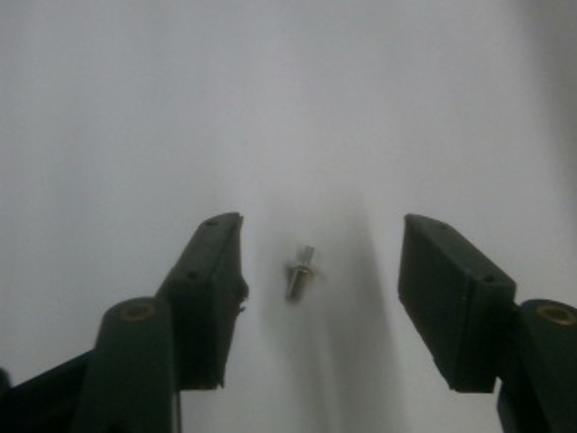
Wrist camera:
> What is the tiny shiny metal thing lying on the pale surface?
A small screw
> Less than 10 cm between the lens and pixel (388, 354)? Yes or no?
no
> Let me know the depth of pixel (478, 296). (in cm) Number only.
6.6
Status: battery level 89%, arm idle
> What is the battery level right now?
The battery level is 89%.
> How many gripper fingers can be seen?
Two
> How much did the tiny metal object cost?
Can't tell from the photo
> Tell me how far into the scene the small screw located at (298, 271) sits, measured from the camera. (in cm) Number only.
12.4
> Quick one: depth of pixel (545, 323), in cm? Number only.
6.1
